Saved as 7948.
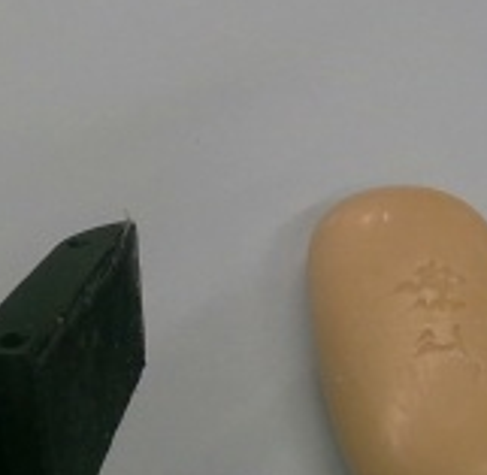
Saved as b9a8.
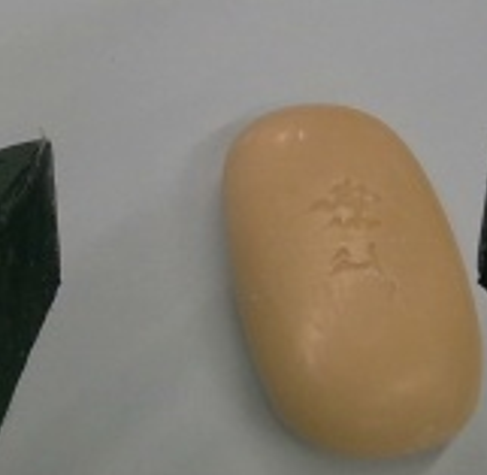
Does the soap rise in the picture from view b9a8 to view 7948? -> no
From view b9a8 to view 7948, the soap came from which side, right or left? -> left
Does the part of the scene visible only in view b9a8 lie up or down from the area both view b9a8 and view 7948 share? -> down
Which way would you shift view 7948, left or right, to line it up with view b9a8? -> left
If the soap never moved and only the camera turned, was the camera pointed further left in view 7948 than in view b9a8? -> yes
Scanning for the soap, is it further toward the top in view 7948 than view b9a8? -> no
